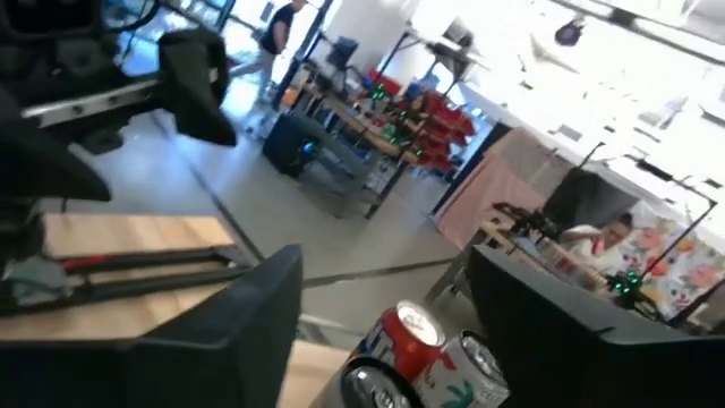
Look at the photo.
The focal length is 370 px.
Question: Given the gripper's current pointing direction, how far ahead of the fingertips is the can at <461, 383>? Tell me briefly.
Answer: Approximately 113 mm.

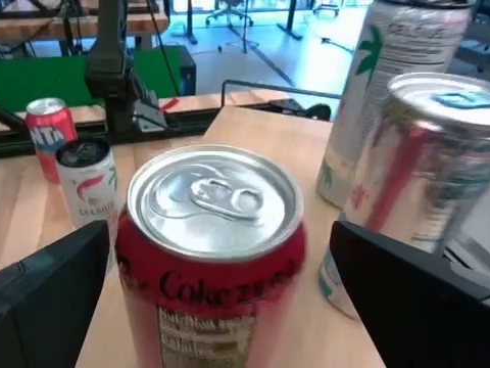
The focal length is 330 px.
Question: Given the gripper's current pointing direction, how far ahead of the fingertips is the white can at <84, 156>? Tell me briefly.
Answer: Approximately 218 mm.

